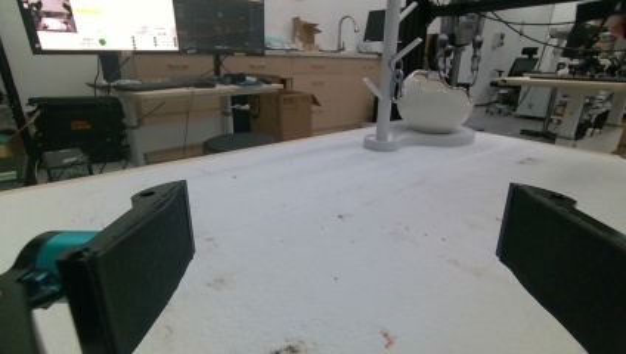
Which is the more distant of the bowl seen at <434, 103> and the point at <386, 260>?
The bowl seen at <434, 103>.

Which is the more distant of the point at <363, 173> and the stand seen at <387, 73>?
The stand seen at <387, 73>.

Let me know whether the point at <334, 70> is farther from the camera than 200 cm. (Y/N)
Y.

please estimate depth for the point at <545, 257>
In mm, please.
~79 mm.

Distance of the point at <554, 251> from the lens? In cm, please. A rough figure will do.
~8 cm.

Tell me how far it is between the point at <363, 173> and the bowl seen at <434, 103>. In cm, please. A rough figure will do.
~23 cm.

